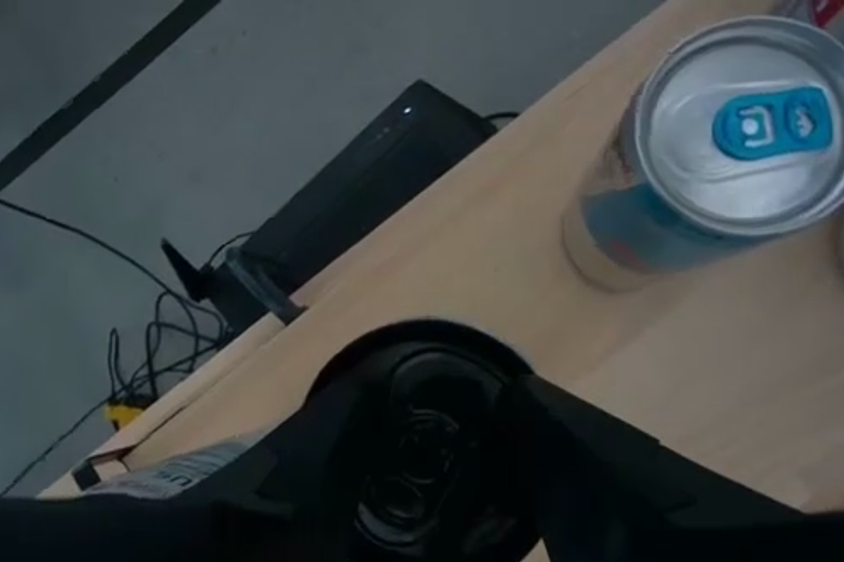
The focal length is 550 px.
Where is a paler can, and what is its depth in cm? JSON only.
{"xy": [741, 153], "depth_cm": 12.4}
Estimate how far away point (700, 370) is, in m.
0.246
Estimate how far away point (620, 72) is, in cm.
25.6
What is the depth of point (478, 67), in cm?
124.1
